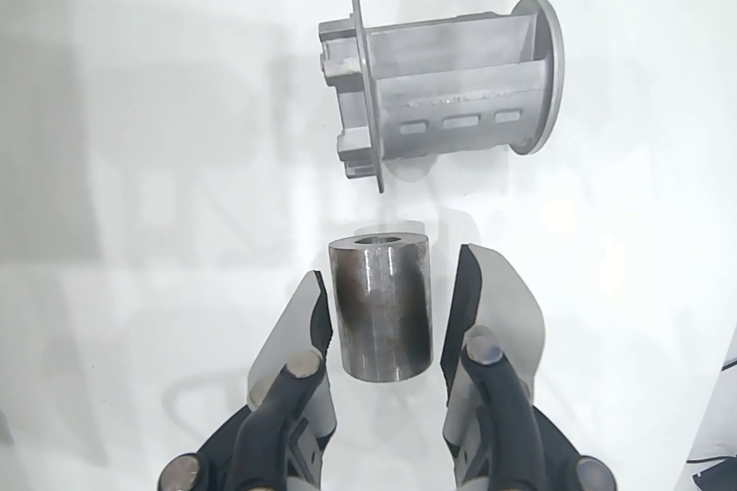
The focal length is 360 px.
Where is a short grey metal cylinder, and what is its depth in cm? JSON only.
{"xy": [379, 273], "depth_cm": 10.7}
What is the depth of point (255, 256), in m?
0.164
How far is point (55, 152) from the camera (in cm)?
15.7
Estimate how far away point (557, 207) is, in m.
0.149
